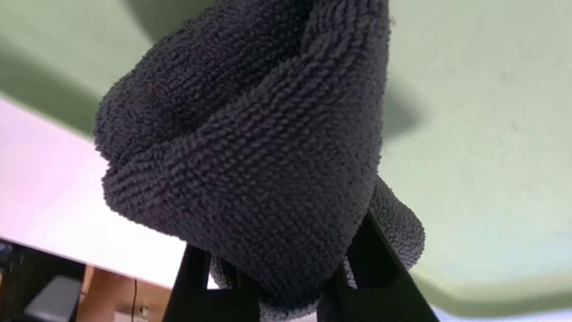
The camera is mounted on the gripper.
range to the spot at (563, 269): 315 mm
depth diff the spot at (446, 255) - the spot at (481, 10): 156 mm
viewer distance to the spot at (303, 103): 76 mm
farther of the spot at (94, 78) and the spot at (338, 202): The spot at (94, 78)
viewer distance to the spot at (486, 115): 161 mm
line length the spot at (94, 78) to the spot at (481, 10): 108 mm
